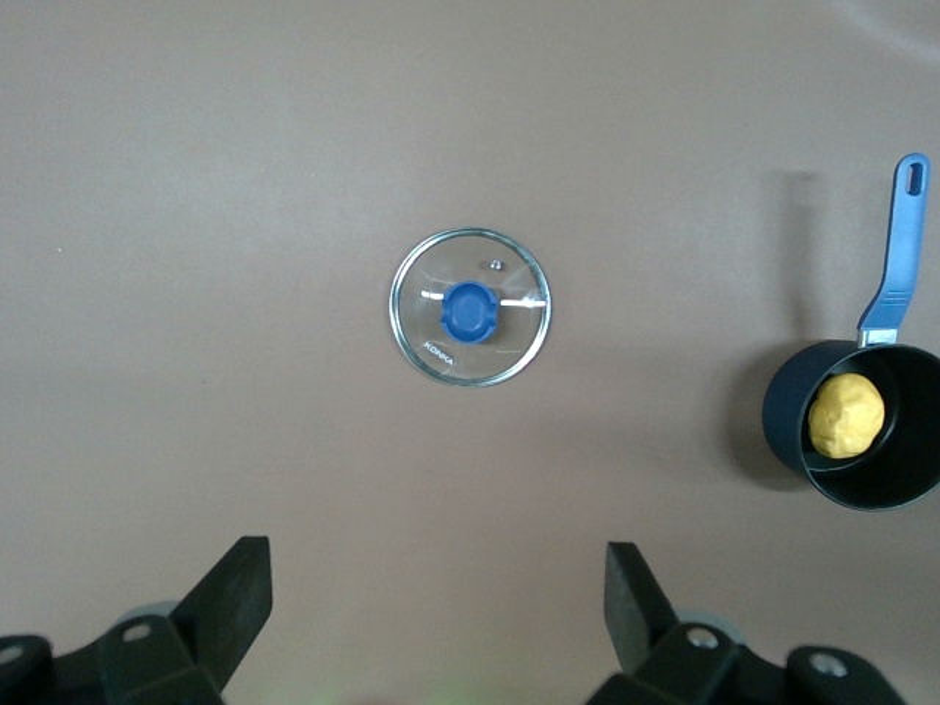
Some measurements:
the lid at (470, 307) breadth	7 inches
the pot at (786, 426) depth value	23 inches
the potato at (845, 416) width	3 inches
